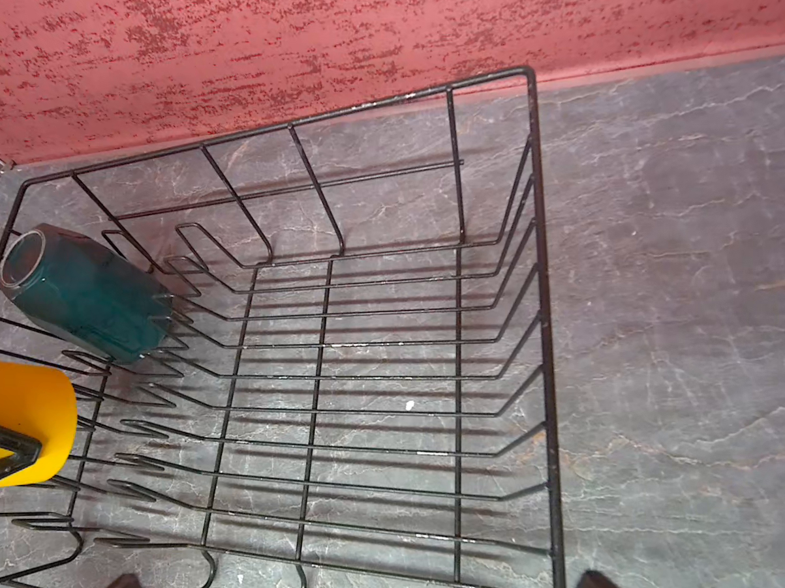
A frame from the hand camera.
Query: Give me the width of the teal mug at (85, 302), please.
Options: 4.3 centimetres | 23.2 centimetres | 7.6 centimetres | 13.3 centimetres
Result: 7.6 centimetres
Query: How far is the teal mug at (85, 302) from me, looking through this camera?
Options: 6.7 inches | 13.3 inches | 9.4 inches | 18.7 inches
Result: 13.3 inches
